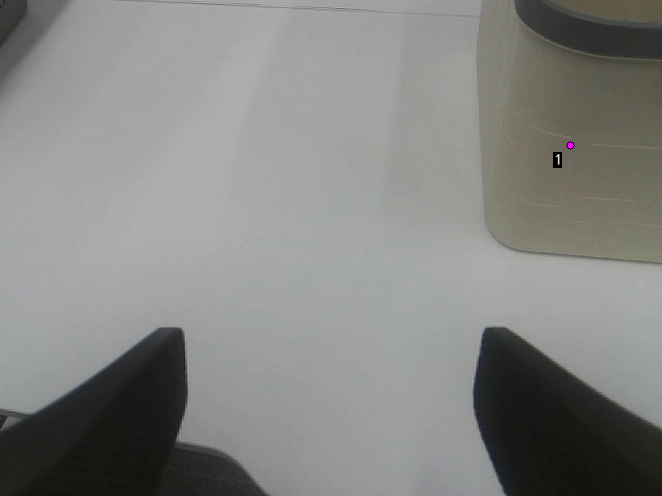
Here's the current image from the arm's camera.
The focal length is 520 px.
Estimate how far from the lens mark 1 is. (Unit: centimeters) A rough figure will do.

Depth: 32 centimeters.

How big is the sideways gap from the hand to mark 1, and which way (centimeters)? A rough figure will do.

I'd say 15 centimeters right.

